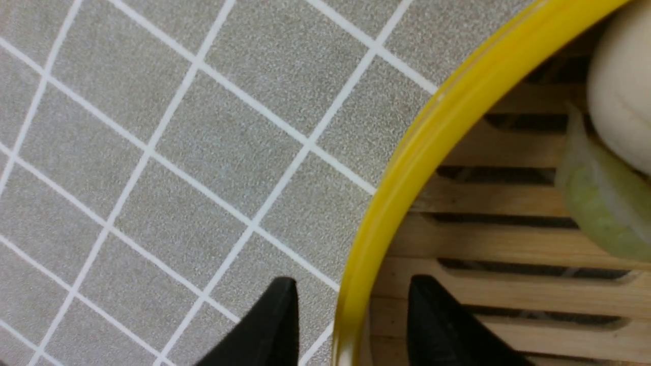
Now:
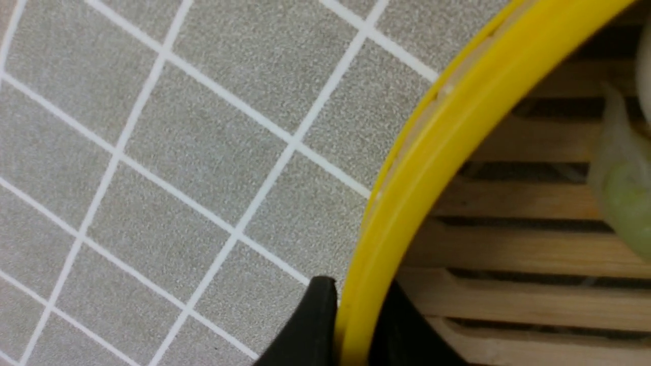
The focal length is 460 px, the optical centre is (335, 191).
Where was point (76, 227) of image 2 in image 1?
[104, 218]
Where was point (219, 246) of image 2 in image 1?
[236, 237]
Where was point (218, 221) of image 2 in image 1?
[237, 214]
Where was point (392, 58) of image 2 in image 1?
[398, 72]
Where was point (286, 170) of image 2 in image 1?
[300, 168]
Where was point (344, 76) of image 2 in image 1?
[355, 87]
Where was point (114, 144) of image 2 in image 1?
[146, 142]
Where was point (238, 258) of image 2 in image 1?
[253, 249]
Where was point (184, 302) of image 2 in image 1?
[201, 288]
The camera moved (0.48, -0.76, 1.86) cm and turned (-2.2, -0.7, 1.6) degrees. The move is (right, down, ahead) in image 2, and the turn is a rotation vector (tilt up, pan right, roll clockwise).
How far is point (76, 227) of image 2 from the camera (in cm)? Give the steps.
Same point in image 1: (104, 218)
Lens distortion: small
With the camera's turn undone = (104, 218) rotated by (2.2, 0.7, -1.6) degrees = (112, 207)
Parallax in x = 112 - 76 = 36 px
Pixels from centre = 112 - 335 = -223 px
Depth = (focal length * move right - pixels from centre * move ahead) / parallax = (460 * 0.48 - (-223) * 1.86) / 36 = (220.8 - (-414.78)) / 36 = 635.58 / 36 = 17.7 cm
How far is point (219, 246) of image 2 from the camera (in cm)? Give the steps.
Same point in image 1: (236, 237)
Lens distortion: small
With the camera's turn undone = (236, 237) rotated by (2.2, 0.7, -1.6) degrees = (243, 222)
Parallax in x = 243 - 219 = 24 px
Pixels from centre = 243 - 335 = -92 px
Depth = (focal length * move right - pixels from centre * move ahead) / parallax = (460 * 0.48 - (-92) * 1.86) / 24 = (220.8 - (-171.12)) / 24 = 391.92 / 24 = 16.3 cm
